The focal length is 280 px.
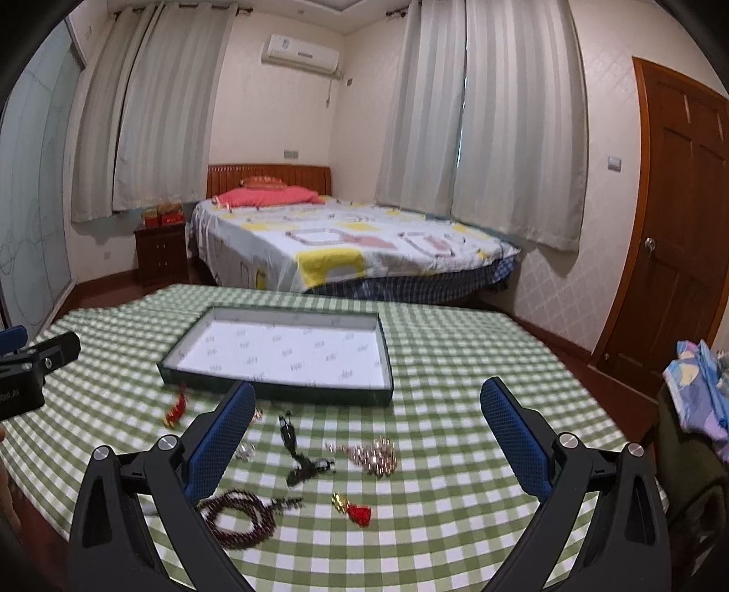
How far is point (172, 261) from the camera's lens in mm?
1842

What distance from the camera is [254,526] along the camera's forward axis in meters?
0.171

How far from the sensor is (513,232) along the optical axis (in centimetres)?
148.7

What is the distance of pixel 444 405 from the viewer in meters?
0.352

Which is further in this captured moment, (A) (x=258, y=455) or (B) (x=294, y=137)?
(B) (x=294, y=137)

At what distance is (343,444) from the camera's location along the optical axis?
282mm

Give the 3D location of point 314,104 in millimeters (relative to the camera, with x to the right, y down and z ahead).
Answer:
(-583, -2182, 2426)

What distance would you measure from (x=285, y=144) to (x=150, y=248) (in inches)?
66.02

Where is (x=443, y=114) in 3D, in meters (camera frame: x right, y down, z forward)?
(0.538, -1.365, 1.615)

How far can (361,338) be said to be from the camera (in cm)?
49.6

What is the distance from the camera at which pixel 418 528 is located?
190 mm

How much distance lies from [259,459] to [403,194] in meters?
2.104

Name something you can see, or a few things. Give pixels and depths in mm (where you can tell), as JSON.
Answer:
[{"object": "beads", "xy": [239, 517], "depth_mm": 178}, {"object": "black pendant", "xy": [301, 458], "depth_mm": 255}, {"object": "wooden door", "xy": [675, 228]}]

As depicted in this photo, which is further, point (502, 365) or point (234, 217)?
point (234, 217)

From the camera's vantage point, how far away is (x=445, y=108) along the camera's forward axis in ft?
5.213

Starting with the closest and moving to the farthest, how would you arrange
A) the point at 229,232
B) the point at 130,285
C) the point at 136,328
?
the point at 136,328
the point at 229,232
the point at 130,285

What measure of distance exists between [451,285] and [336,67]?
9.550ft

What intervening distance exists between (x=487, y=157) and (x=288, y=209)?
141.0 cm
